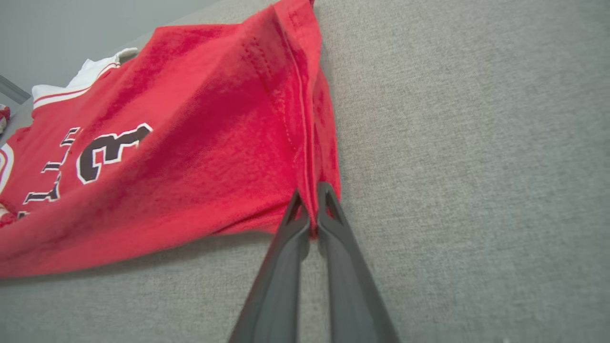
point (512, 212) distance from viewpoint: 4.0 in
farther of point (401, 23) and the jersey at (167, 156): Point (401, 23)
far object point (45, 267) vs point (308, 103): Point (45, 267)
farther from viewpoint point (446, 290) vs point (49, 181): Point (49, 181)
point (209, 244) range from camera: 5.4 in
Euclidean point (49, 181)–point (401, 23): 12.7 in
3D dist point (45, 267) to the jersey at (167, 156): 5.1 in
